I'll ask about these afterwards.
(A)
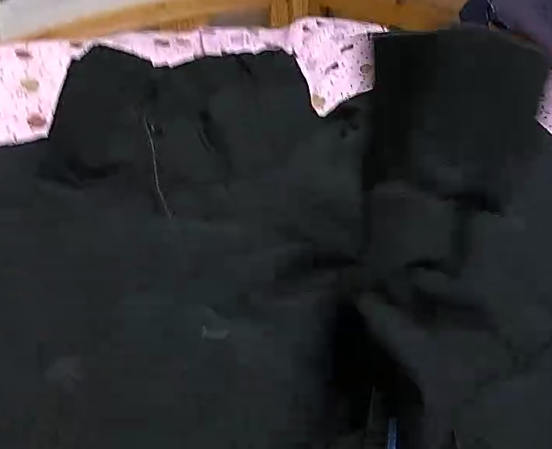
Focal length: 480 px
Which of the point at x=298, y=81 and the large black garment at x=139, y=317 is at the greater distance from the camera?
the point at x=298, y=81
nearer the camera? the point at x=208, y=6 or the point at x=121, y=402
the point at x=121, y=402
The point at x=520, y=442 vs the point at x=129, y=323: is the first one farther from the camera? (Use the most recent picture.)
no
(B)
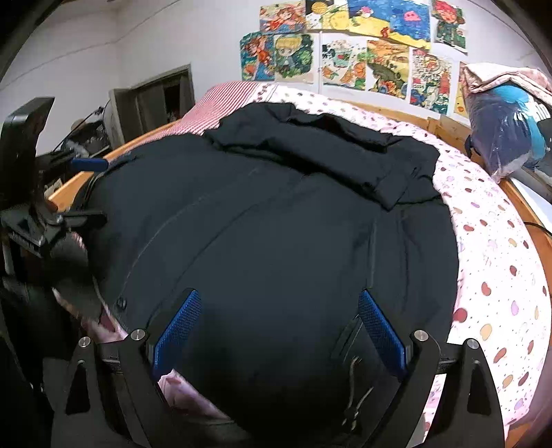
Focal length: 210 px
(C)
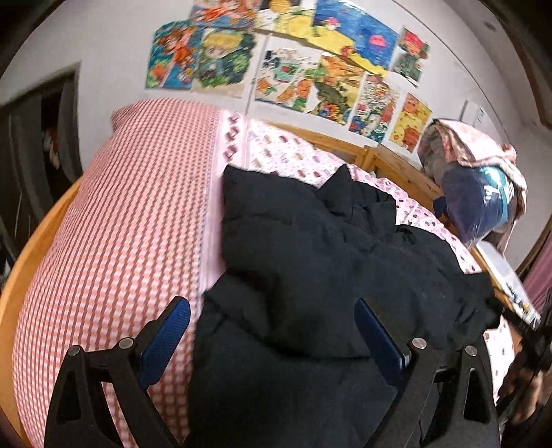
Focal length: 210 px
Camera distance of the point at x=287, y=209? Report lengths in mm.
289 mm
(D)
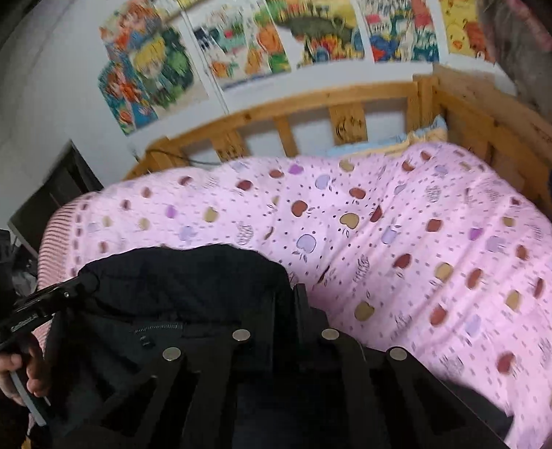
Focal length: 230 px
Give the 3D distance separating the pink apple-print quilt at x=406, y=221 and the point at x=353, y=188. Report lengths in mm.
73 mm
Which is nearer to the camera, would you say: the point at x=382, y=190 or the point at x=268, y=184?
the point at x=382, y=190
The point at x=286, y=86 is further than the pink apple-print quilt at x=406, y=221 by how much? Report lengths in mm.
473 mm
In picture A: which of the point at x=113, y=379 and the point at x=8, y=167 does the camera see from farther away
the point at x=8, y=167
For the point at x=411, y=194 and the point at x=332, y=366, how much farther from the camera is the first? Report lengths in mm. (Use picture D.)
156 mm
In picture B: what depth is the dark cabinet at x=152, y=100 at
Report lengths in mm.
1583 mm
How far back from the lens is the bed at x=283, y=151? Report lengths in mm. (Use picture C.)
440 mm
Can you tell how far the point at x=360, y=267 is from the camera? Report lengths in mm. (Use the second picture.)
182 mm
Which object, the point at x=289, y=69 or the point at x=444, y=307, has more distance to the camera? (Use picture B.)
the point at x=289, y=69
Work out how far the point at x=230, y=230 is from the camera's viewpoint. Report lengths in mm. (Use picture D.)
278 mm
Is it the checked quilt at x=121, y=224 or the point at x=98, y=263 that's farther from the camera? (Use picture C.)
the checked quilt at x=121, y=224
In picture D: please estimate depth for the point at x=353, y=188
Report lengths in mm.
250 mm
